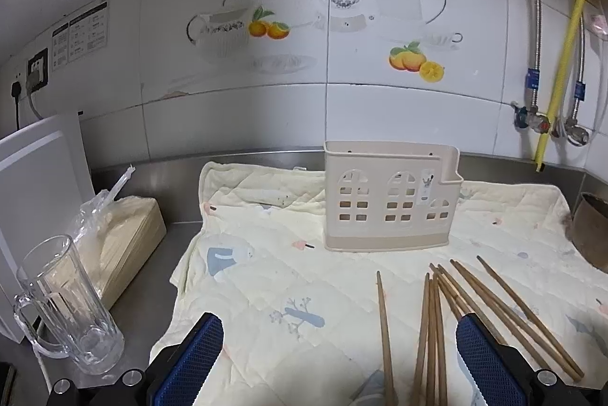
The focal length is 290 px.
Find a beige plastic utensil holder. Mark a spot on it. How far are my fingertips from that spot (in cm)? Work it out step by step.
Where the fingertips would meet: pixel (339, 309), depth ~ 13.1 cm
Beige plastic utensil holder: pixel (390, 198), depth ~ 37.1 cm
Forward = object depth - fingertip depth = 37.1 - 13.1 = 24.0 cm
Right of the fingertips ~ 6.6 cm
Down from the fingertips ~ -8.1 cm
Distance = sqrt(forward**2 + right**2 + down**2) = sqrt(24.0**2 + 6.6**2 + (-8.1)**2) = 26.2 cm
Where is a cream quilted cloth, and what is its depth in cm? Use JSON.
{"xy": [290, 260], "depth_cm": 38.5}
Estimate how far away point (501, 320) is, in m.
0.293
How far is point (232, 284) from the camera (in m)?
0.338
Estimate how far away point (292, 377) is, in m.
0.238
